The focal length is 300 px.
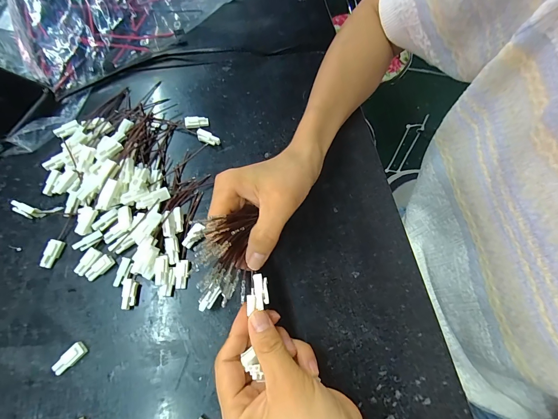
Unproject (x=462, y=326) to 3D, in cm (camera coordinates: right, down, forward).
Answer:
(18.3, 11.7, 29.7)

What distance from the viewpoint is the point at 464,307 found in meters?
0.29

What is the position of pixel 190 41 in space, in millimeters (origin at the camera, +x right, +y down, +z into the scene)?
(-114, -217, 384)

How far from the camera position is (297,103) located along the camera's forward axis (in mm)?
350

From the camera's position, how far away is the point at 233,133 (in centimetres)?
33.1

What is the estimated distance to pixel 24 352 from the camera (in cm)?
24.3

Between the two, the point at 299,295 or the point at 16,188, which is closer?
the point at 299,295

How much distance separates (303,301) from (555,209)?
193 millimetres

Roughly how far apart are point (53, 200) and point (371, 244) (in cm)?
31.6

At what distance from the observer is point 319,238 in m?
0.29

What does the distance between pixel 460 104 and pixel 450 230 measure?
0.417ft

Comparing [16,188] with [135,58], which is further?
[135,58]

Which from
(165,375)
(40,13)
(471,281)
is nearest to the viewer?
(165,375)

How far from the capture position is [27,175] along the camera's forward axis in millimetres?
305

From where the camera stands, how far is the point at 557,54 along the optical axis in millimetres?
189

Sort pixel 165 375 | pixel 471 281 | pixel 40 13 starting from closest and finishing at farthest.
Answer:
1. pixel 165 375
2. pixel 471 281
3. pixel 40 13

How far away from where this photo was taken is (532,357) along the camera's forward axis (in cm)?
22.2

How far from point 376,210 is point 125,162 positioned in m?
0.25

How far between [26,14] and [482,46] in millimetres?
460

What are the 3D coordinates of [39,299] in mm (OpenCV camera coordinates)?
(-209, 78, 260)

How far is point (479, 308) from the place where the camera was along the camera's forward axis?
0.27m

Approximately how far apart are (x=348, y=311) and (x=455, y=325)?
0.13 m

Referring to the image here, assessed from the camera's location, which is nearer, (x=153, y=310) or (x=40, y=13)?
(x=153, y=310)
